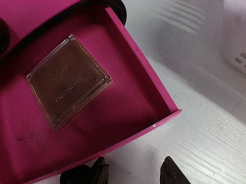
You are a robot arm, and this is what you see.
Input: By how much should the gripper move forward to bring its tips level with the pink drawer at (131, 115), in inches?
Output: roughly 1.3 inches
